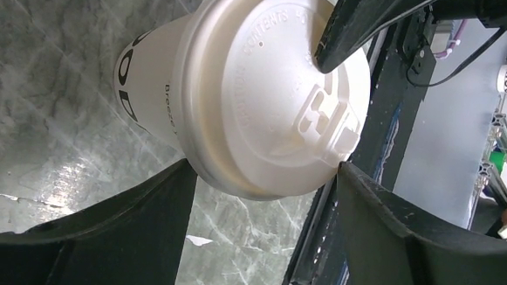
**sideways move needed to align with the lid at (280, 122)?**
0.7cm to the right.

